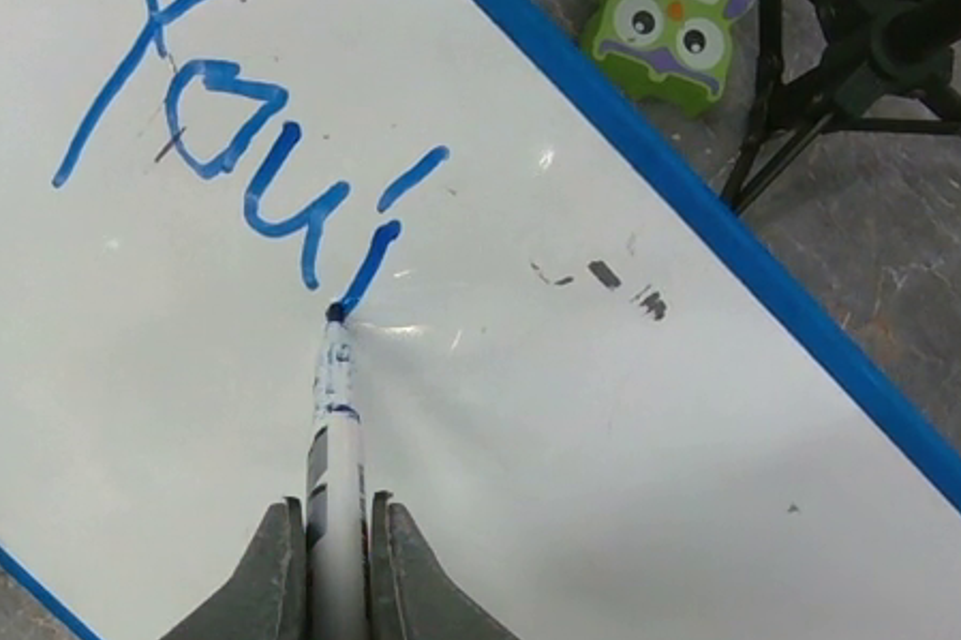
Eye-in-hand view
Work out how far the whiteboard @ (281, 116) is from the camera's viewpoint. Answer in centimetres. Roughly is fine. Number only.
17
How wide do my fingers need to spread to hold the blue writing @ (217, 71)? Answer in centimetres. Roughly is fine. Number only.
2
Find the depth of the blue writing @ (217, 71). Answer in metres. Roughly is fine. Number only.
0.17
